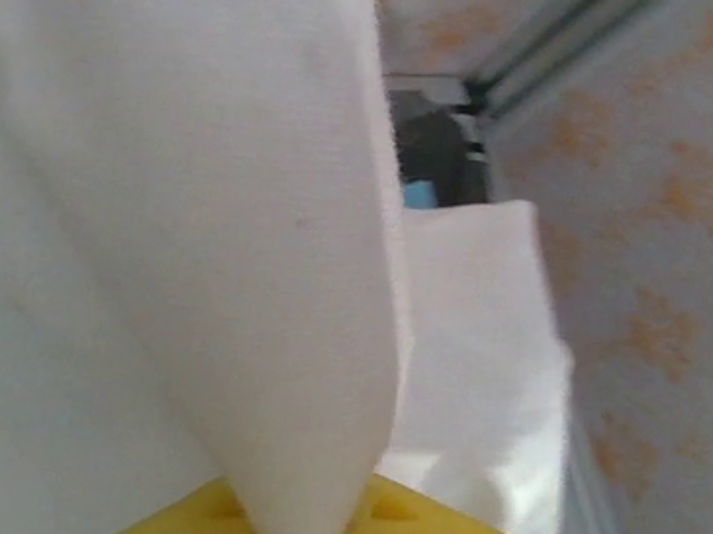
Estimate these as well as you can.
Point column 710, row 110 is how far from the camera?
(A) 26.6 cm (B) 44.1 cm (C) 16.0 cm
B
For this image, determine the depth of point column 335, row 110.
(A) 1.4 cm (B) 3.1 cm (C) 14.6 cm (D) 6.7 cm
D
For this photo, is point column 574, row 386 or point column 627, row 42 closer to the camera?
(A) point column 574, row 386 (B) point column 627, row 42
B
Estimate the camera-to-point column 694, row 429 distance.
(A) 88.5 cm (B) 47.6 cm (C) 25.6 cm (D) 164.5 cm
B
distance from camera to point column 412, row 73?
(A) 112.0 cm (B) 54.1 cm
B
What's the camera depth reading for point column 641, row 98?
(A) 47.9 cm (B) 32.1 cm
A
